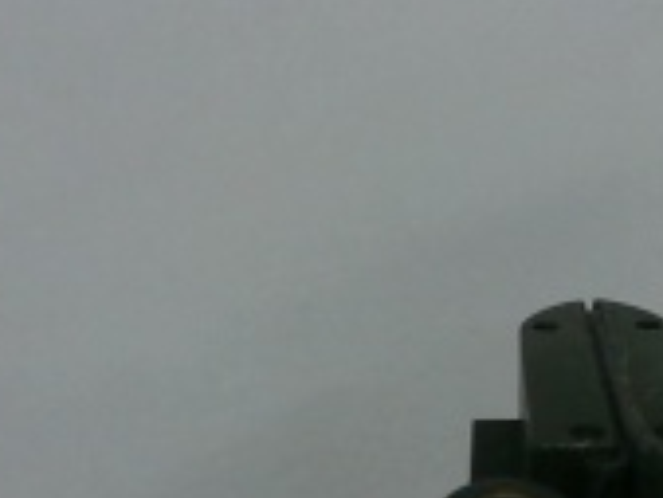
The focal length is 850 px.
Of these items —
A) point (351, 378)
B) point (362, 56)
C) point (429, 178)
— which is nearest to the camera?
point (351, 378)

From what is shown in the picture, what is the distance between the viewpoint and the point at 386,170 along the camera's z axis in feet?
0.758

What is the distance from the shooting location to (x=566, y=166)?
215 millimetres

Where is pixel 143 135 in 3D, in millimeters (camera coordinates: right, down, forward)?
(-51, -32, 262)

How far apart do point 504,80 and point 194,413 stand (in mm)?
120

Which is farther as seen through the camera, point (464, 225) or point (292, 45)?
point (292, 45)

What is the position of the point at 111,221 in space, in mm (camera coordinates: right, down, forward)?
(-57, -7, 247)

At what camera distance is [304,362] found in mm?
206

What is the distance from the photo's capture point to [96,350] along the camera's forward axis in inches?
8.87

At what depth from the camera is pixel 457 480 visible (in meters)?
0.179

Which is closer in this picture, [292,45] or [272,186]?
[272,186]

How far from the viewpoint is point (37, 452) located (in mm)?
214

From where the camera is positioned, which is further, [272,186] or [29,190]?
[29,190]

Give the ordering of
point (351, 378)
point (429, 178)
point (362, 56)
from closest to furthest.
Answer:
1. point (351, 378)
2. point (429, 178)
3. point (362, 56)

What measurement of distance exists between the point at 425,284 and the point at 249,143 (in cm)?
7.1

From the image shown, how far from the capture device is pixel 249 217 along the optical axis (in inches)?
9.24

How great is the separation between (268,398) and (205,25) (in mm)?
130

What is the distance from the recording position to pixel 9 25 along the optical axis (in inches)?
11.97

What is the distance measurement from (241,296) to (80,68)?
0.104 metres

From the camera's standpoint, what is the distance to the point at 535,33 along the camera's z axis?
244 millimetres

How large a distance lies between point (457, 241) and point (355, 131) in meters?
0.048

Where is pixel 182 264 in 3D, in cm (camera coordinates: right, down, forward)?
(-3.6, 0.4, 23.2)

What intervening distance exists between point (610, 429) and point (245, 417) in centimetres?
13.9
